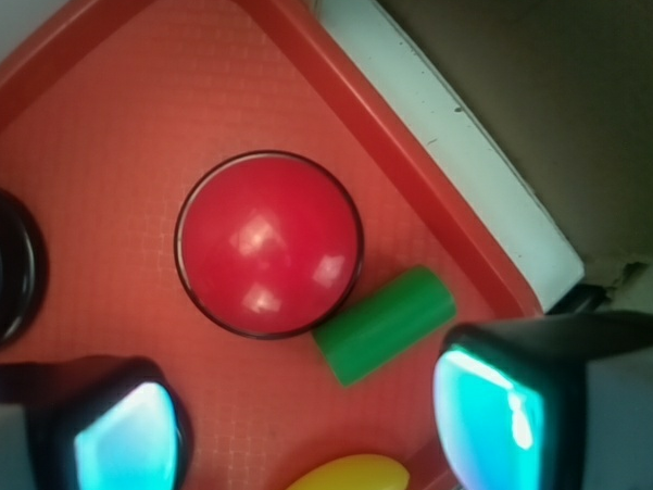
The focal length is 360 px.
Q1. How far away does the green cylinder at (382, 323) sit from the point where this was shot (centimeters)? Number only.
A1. 16.1

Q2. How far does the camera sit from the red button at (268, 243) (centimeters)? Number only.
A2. 14.1

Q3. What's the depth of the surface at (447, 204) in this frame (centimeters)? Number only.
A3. 17.2

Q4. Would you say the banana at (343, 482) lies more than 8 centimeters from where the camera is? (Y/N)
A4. Y

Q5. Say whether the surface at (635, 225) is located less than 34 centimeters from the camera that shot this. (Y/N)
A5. Y

